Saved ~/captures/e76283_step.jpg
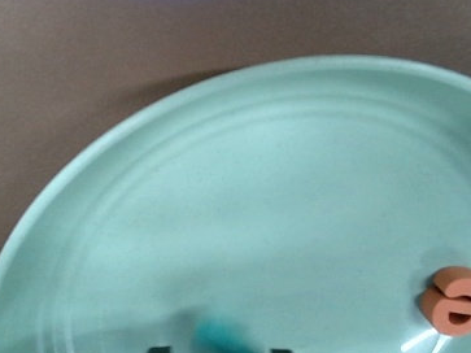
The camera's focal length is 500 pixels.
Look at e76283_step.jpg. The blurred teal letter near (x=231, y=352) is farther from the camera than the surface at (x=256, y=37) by 1.3 inches.
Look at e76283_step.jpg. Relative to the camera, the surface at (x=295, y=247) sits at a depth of 6.4 inches.
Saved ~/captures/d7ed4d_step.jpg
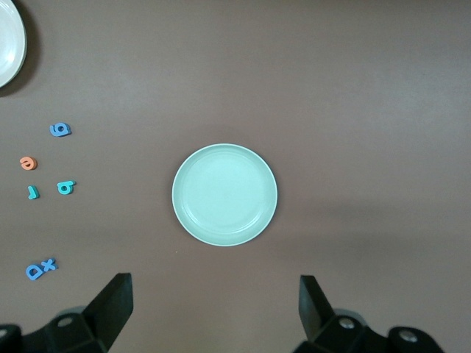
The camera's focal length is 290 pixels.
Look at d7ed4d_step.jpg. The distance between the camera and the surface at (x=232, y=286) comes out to 23.3 inches.
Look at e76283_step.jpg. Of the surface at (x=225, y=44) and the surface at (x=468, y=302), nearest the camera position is the surface at (x=225, y=44).
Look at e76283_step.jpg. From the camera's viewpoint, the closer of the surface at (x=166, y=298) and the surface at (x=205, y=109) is the surface at (x=205, y=109).
